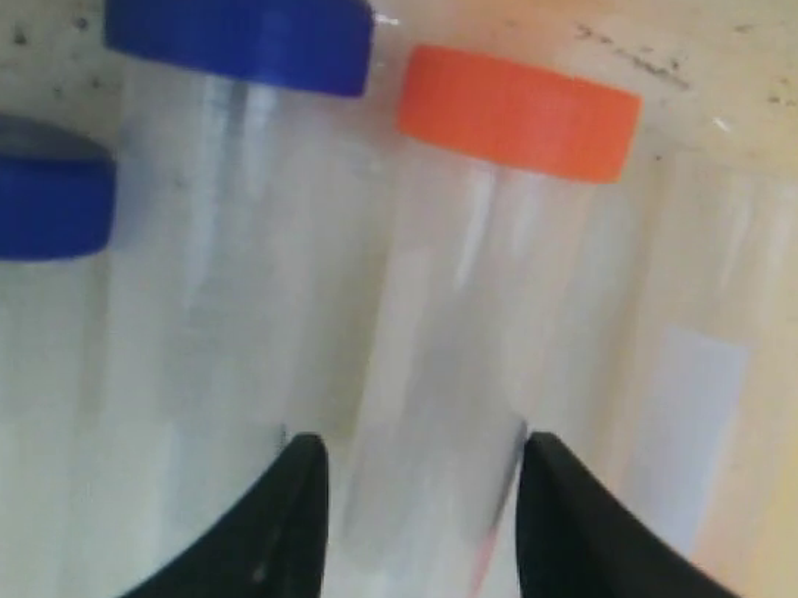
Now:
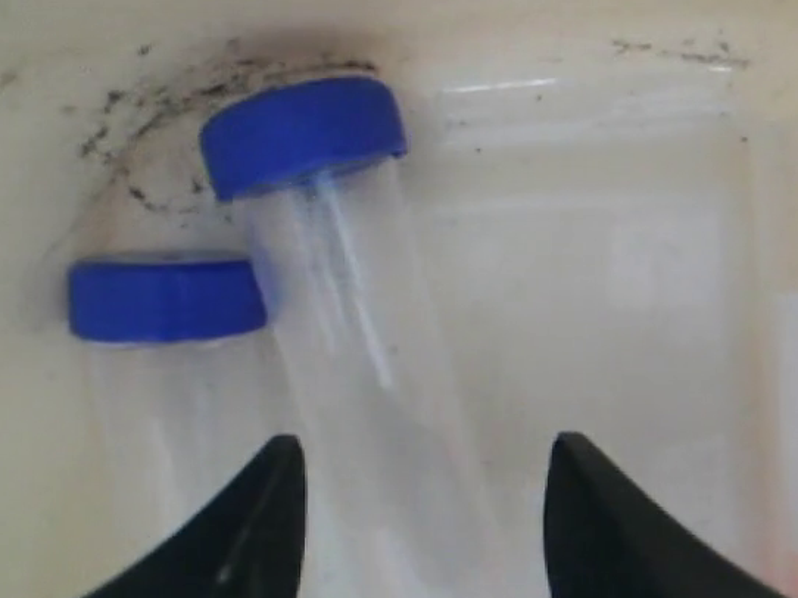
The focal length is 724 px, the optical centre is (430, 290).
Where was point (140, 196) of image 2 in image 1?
out of view
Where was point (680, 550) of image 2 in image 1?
on the gripper
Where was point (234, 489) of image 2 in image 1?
on the gripper
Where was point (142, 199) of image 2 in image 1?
out of view
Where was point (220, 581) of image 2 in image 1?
on the gripper
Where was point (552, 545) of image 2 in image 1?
on the gripper
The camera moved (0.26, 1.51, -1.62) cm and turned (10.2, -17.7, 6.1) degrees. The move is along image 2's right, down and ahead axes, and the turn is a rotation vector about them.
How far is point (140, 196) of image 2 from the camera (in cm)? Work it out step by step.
In image 1: out of view, so can't triangulate
Estimated depth ~ 14.8 cm
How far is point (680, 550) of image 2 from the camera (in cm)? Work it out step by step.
In image 1: it moves with the camera, so can't triangulate
Estimated depth ~ 8.3 cm
